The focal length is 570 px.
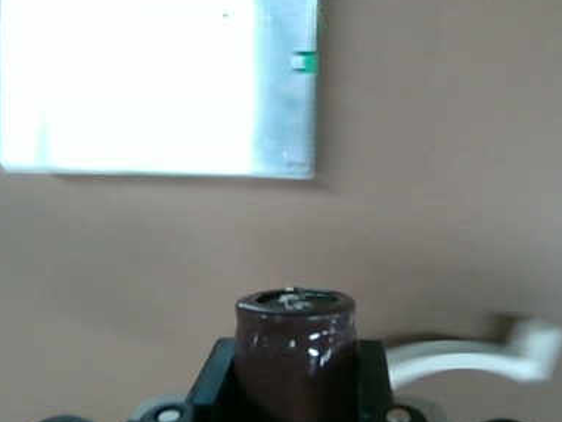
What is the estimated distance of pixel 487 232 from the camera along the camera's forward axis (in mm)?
276

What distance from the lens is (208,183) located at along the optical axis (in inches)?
11.08

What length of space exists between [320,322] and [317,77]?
167mm

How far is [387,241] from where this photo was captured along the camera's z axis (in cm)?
27.9

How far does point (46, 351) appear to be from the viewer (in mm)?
292

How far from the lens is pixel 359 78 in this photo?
273 mm

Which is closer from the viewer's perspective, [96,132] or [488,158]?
[96,132]

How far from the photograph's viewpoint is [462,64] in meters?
0.270

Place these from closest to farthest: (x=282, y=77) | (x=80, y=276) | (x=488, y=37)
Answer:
(x=282, y=77) → (x=488, y=37) → (x=80, y=276)

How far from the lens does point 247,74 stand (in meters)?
0.238

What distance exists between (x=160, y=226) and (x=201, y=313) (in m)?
0.047

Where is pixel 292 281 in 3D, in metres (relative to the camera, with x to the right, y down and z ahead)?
(0.006, 0.034, 0.283)

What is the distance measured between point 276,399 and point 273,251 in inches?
5.90

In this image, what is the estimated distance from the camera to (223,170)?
24.2 cm

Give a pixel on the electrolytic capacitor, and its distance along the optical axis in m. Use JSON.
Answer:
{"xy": [294, 359], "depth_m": 0.133}

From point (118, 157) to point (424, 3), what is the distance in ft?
0.524

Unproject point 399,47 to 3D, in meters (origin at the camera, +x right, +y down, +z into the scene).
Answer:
(0.058, -0.080, 0.271)

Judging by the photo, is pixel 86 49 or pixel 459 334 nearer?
pixel 86 49
